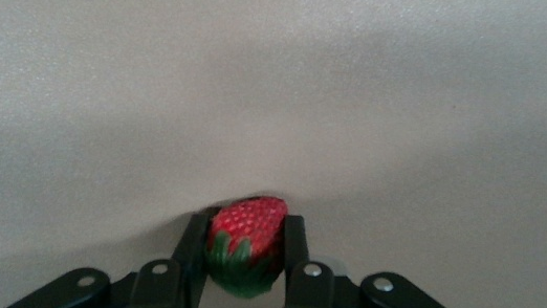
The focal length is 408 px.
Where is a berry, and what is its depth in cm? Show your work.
Pixel: (244, 243)
Edge pixels: (240, 296), (248, 198)
Size in pixels = √((248 - 240)² + (296 - 198)²) = 98 px
True size ≈ 3.4 cm
Depth = focal length × true size / size in pixels = 408 × 3.4 / 98 = 14.2 cm
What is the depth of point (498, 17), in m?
0.17
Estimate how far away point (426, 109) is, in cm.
16.9
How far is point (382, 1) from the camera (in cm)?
16.4
